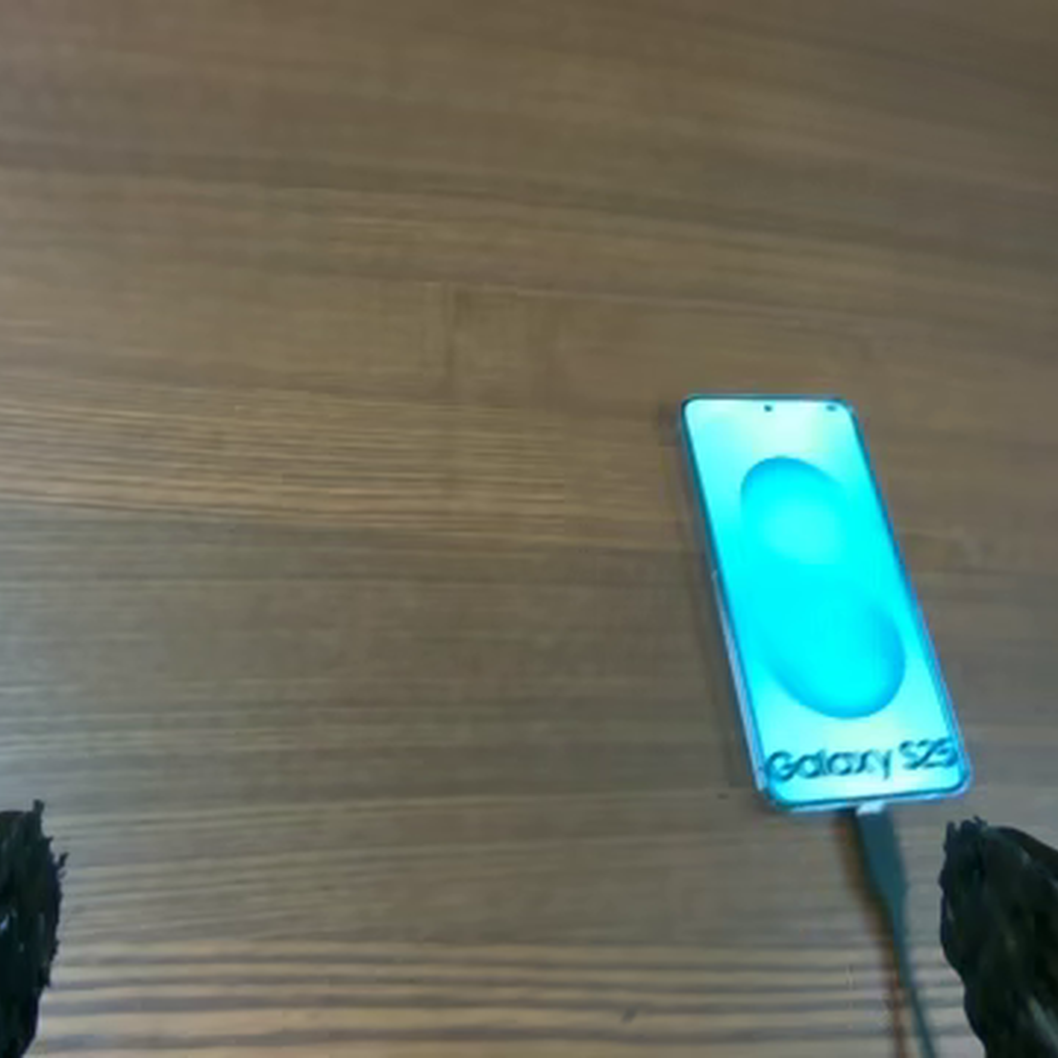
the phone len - 15 cm
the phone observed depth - 29 cm
